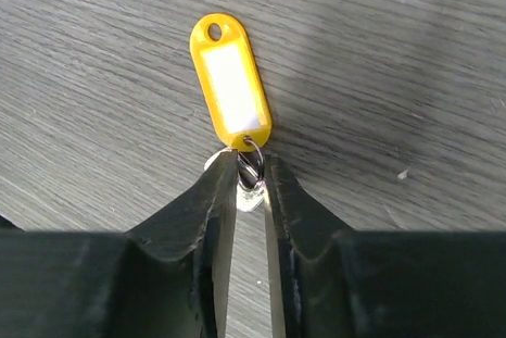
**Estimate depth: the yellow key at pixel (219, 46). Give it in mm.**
I'd say 141 mm.

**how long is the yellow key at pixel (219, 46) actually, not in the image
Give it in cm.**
It comes to about 5 cm.

